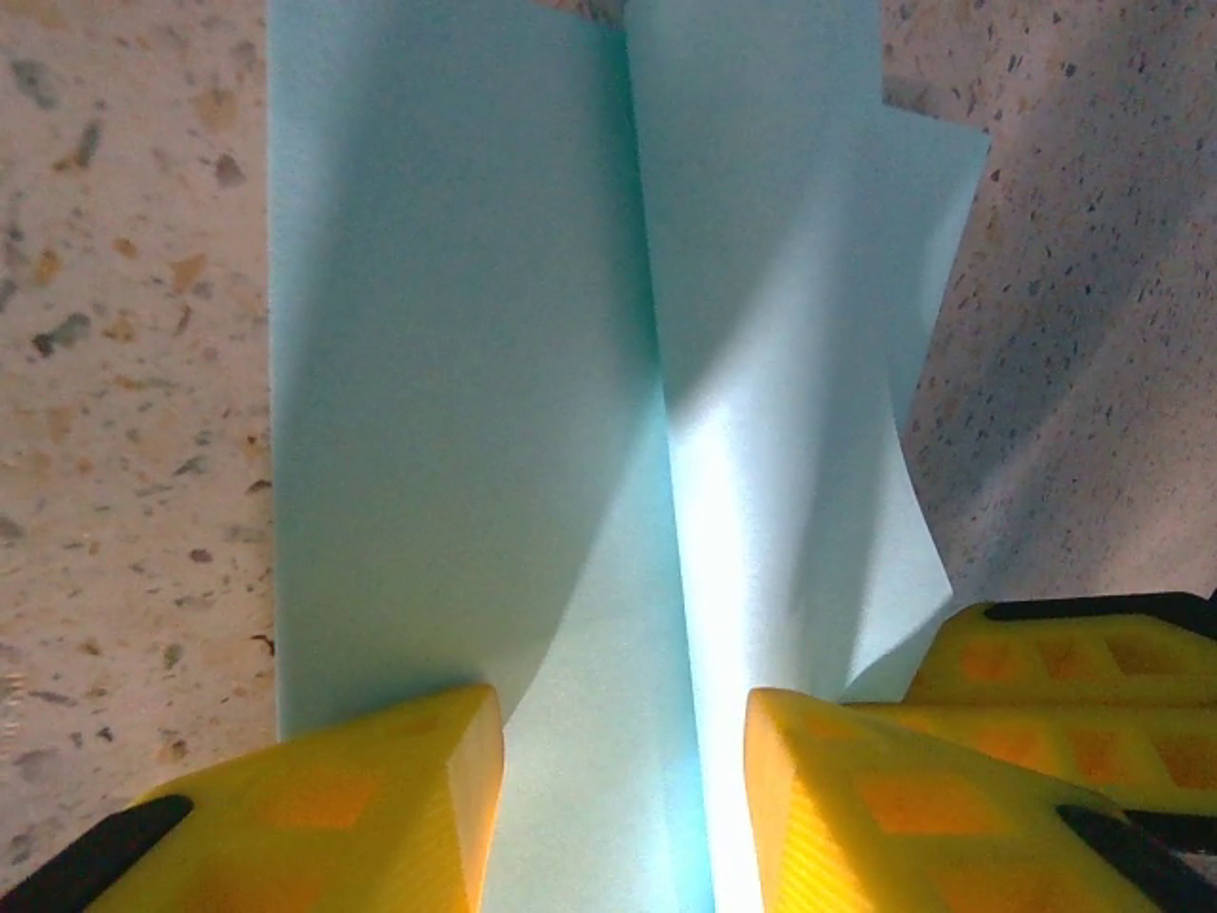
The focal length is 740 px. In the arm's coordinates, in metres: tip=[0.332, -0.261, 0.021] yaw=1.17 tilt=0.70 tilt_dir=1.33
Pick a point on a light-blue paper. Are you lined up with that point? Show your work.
Light-blue paper: pixel (483, 518)
Going straight down, the gripper lands at: (580, 694)
Error right in the image ~ -0.012 m
Error up in the image ~ 0.030 m
Image right, in the arm's axes = (cos(yaw), sin(yaw)) = (cos(1.17), sin(1.17)) = (0.390, 0.921)
Image up, in the arm's axes = (-sin(yaw), cos(yaw)) = (-0.921, 0.390)
Move = error right * image right + error up * image up = -0.012 * (0.390, 0.921) + 0.030 * (-0.921, 0.390) = (-0.032, 0.001) m
Target = tip + move = (0.332, -0.261) + (-0.032, 0.001) = (0.300, -0.260) m
Distance to move = sqrt((-0.032)**2 + 0.001**2) = 0.032 m
Lined up (within 0.02 m)? 0.032 >= 0.02, so no
